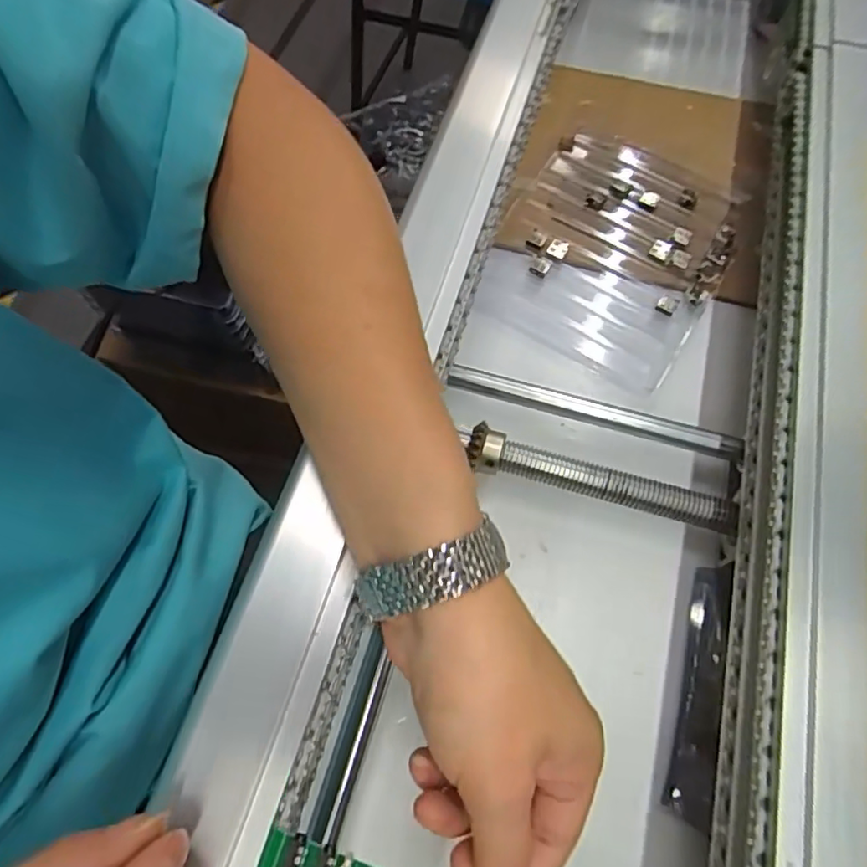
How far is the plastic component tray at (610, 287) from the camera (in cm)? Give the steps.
Endpoints: (642, 148), (573, 393)
Physical span ≈ 20.5 cm
Apparent span = √((642 − 573)² + (393 − 148)²) = 255 px
Focal length ≈ 590 px
Distance = focal length × physical span / apparent span = 590 × 20.5 / 255 = 47.4 cm
